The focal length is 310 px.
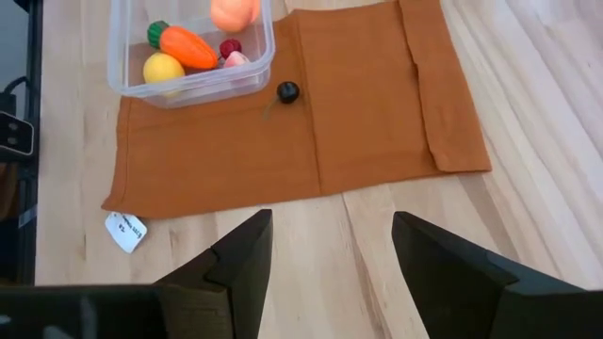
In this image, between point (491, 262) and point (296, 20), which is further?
point (296, 20)

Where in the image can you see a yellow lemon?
(162,68)

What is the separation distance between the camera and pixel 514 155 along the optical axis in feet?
1.019

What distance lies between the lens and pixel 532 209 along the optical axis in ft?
0.963

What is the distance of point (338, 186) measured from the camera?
316 millimetres

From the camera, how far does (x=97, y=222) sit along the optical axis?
13.00 inches

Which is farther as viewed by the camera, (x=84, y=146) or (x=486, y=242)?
(x=84, y=146)

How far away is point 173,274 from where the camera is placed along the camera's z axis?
0.207 feet

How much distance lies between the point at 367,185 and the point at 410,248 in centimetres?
22.4

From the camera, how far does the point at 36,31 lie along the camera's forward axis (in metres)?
0.431

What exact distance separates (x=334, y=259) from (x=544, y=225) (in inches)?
7.93

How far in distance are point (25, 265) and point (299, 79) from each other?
14.13 inches

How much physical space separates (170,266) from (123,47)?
23.6 cm

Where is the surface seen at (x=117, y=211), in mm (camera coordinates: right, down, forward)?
(-186, 41, 311)

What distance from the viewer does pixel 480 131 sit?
0.313 meters

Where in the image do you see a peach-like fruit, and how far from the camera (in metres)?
(234, 14), 0.351 metres

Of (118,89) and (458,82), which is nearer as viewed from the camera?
(118,89)

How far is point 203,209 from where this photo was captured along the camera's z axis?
1.051ft

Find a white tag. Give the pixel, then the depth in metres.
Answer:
[125, 231], 0.314 metres

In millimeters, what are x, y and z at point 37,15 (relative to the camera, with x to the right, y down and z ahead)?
(-381, -227, 441)
